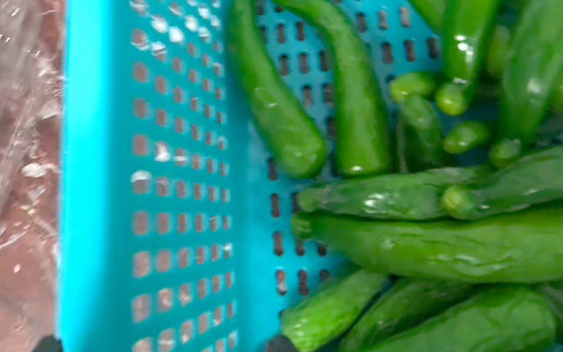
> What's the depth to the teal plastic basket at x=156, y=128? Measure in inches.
Approximately 5.4 inches.
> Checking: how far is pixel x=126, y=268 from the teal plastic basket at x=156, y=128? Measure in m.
Estimated: 0.044 meters.
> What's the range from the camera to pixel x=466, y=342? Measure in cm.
Around 17.5 centimeters.
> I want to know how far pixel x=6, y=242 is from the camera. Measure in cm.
The depth is 21.0 centimeters.
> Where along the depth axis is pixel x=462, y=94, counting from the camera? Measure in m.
Pixel x=462, y=94 sits about 0.186 meters away.
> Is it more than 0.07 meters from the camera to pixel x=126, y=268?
Yes
